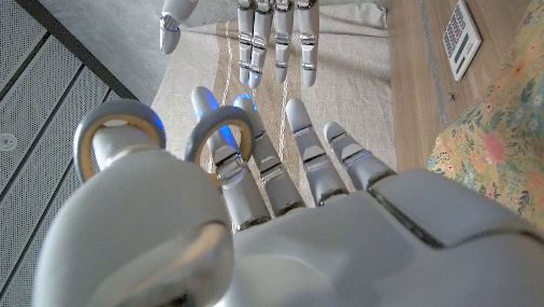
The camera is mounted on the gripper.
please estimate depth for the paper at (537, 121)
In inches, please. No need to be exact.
I'd estimate 6 in.
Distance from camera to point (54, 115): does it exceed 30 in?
Yes
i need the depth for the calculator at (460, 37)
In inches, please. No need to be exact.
Somewhere near 13 in.
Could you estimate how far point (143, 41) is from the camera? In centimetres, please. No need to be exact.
I'd estimate 120 cm.
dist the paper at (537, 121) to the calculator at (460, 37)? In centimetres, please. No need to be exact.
roughly 22 cm
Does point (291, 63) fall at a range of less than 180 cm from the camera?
Yes
